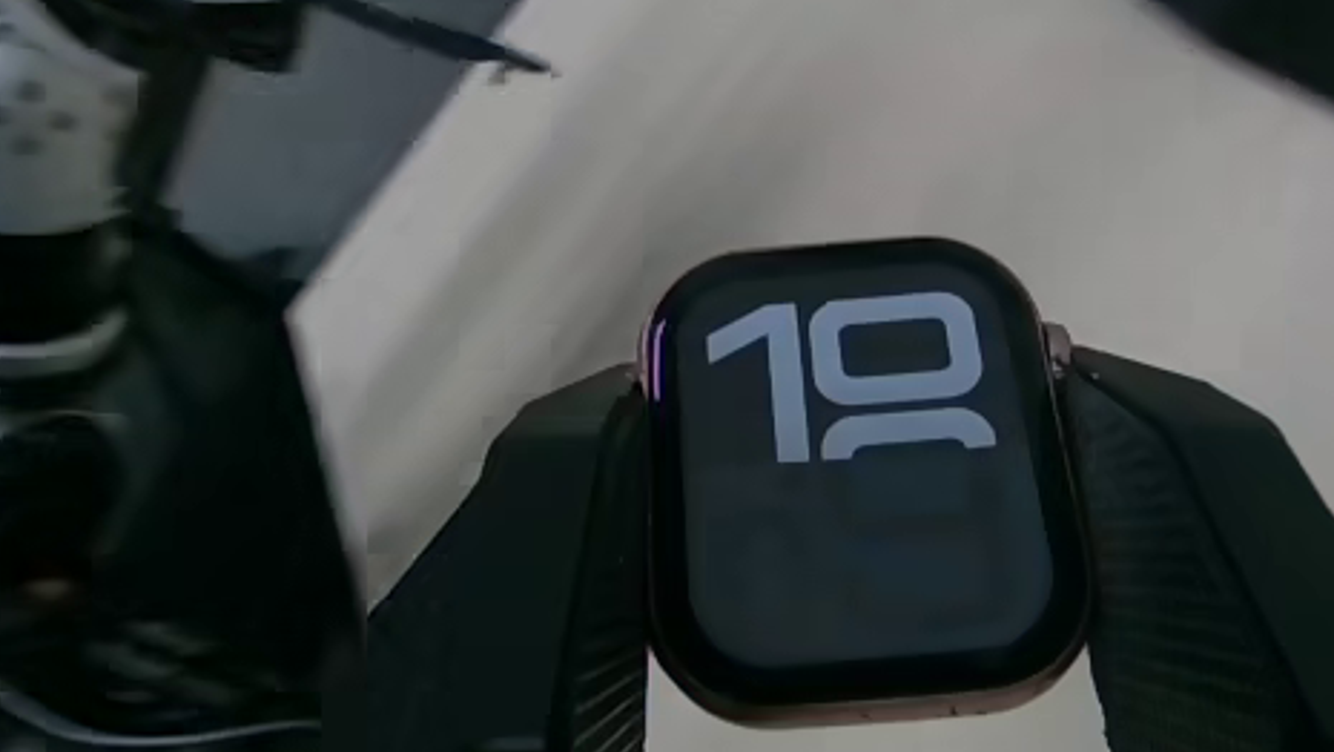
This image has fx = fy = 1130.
Jaw opening for the watch located at (x=864, y=480) (inches)?
1.3
